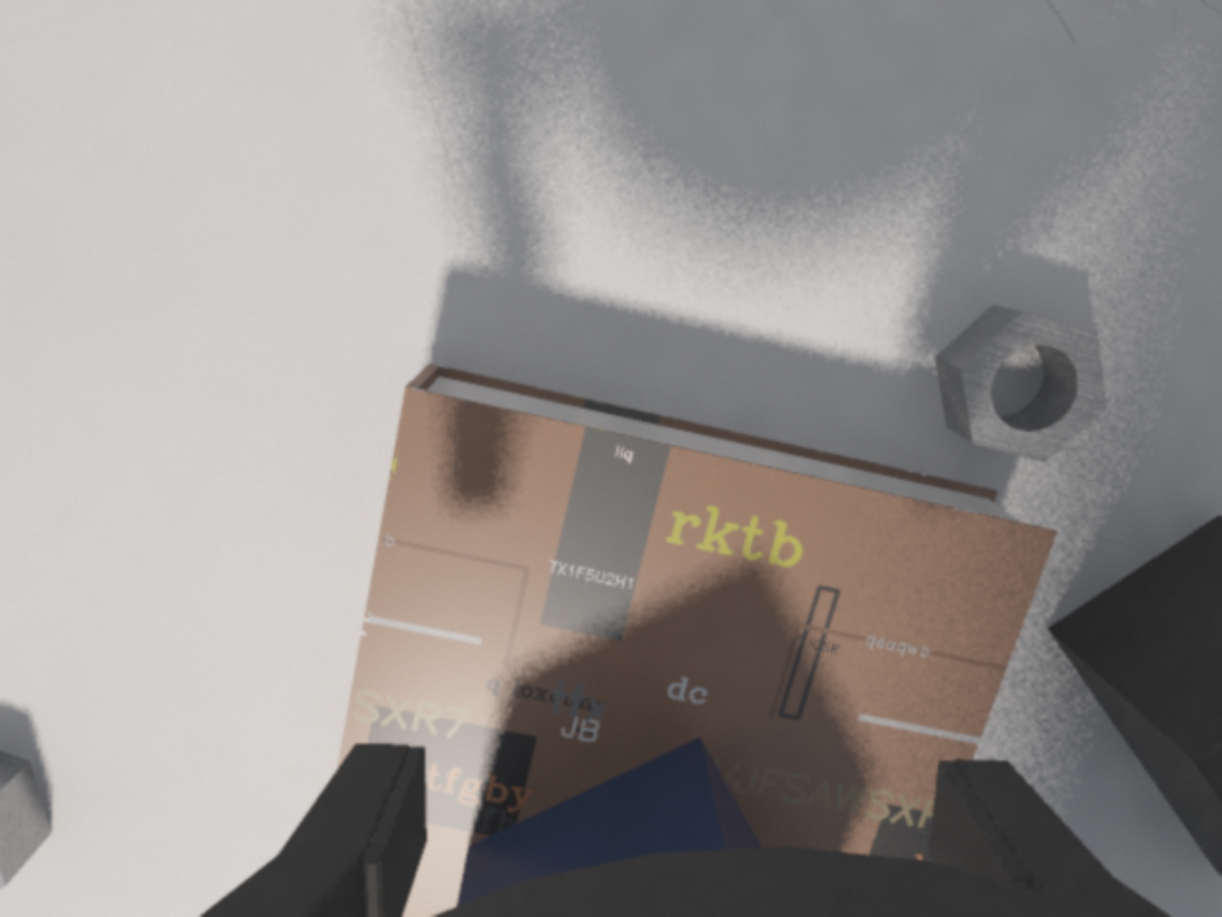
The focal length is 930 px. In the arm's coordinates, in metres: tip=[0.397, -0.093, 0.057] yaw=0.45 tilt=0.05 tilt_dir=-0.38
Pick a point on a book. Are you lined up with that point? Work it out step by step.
Book: at (674, 619)
Spot straight below the gripper: (655, 647)
Offset right in the picture ~ 0.004 m
Offset up in the picture ~ 0.005 m
Picture right, in the arm's axes = (cos(yaw), sin(yaw)) = (cos(0.45), sin(0.45)) = (0.900, 0.435)
Picture up, in the arm's axes = (-sin(yaw), cos(yaw)) = (-0.435, 0.900)
Move = offset right * picture right + offset up * picture up = 0.004 * (0.900, 0.435) + 0.005 * (-0.435, 0.900) = (0.001, 0.006) m
New position = tip + move = (0.397, -0.093) + (0.001, 0.006) = (0.398, -0.087) m
Length of the move = sqrt(0.001**2 + 0.006**2) = 0.006 m
Lined up (within 0.02 m)? 0.006 < 0.02, so yes
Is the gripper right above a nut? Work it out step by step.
Nut: at (1054, 398)
Spot straight below the gripper: (655, 647)
Offset right in the picture ~ 0.078 m
Offset up in the picture ~ 0.044 m
Picture right, in the arm's axes = (cos(yaw), sin(yaw)) = (cos(0.45), sin(0.45)) = (0.900, 0.435)
Picture up, in the arm's axes = (-sin(yaw), cos(yaw)) = (-0.435, 0.900)
Move = offset right * picture right + offset up * picture up = 0.078 * (0.900, 0.435) + 0.044 * (-0.435, 0.900) = (0.051, 0.074) m
New position = tip + move = (0.397, -0.093) + (0.051, 0.074) = (0.448, -0.019) m
Length of the move = sqrt(0.051**2 + 0.074**2) = 0.090 m
Lined up (within 0.02 m)? 0.090 >= 0.02, so no
